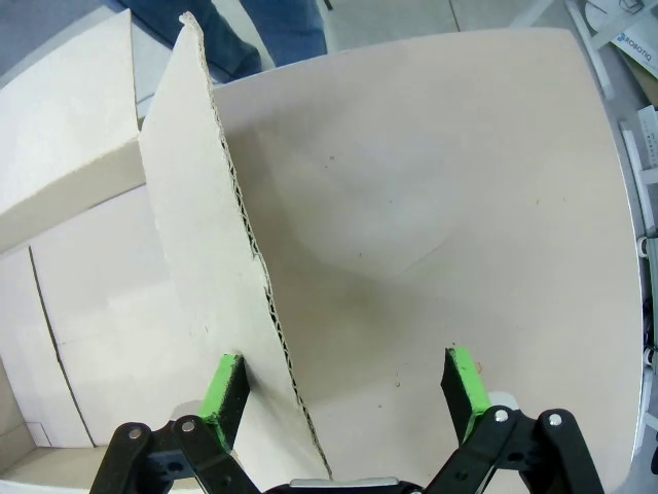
(1) Need depth of pixel [16, 255] from the camera. Tell me briefly.
Solution: I'd say 31.3 cm.
(2) What distance is pixel [174, 303] from the camera at? Tell me briefly.
Solution: I'd estimate 30.9 cm.
(3) What is the distance between the camera and pixel [485, 47]? Tell me briefly.
Solution: Around 30.2 cm.
(4) Report the depth value at pixel [309, 73]. Tell me briefly.
Solution: It's roughly 30.7 cm from the lens.
(5) Estimate how far from the lens pixel [116, 363] is. Tell me briefly.
Solution: Around 31.4 cm.
